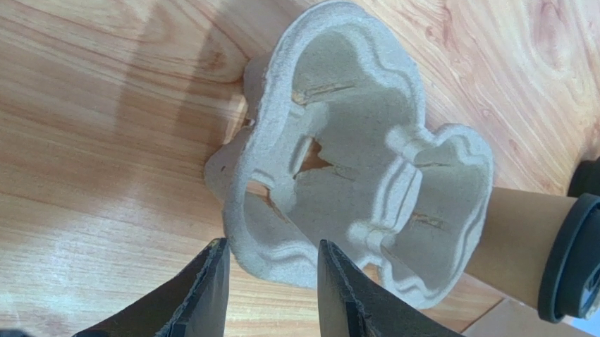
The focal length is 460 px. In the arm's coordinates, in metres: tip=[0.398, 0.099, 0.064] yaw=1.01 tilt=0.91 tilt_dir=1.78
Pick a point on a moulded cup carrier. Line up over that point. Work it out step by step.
Moulded cup carrier: pixel (348, 180)
Going straight down, the gripper lands at: (259, 246)
Error right in the image ~ 0.067 m
Error up in the image ~ 0.008 m
Image right, in the arm's axes = (cos(yaw), sin(yaw)) = (cos(1.01), sin(1.01)) = (0.532, 0.847)
Image up, in the arm's axes = (-sin(yaw), cos(yaw)) = (-0.847, 0.532)
Move = error right * image right + error up * image up = 0.067 * (0.532, 0.847) + 0.008 * (-0.847, 0.532) = (0.029, 0.061) m
Goal = tip + move = (0.398, 0.099) + (0.029, 0.061) = (0.427, 0.160) m
Distance to move = sqrt(0.029**2 + 0.061**2) = 0.068 m
Already lined up (within 0.02 m)? 0.068 >= 0.02, so no
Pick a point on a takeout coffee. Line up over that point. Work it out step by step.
Takeout coffee: pixel (519, 242)
Going straight down, the gripper lands at: (259, 246)
Error right in the image ~ 0.208 m
Error up in the image ~ -0.050 m
Image right, in the arm's axes = (cos(yaw), sin(yaw)) = (cos(1.01), sin(1.01)) = (0.532, 0.847)
Image up, in the arm's axes = (-sin(yaw), cos(yaw)) = (-0.847, 0.532)
Move = error right * image right + error up * image up = 0.208 * (0.532, 0.847) + (-0.050) * (-0.847, 0.532) = (0.153, 0.150) m
Goal = tip + move = (0.398, 0.099) + (0.153, 0.150) = (0.551, 0.249) m
Distance to move = sqrt(0.153**2 + 0.150**2) = 0.214 m
Already lined up (within 0.02 m)? 0.214 >= 0.02, so no
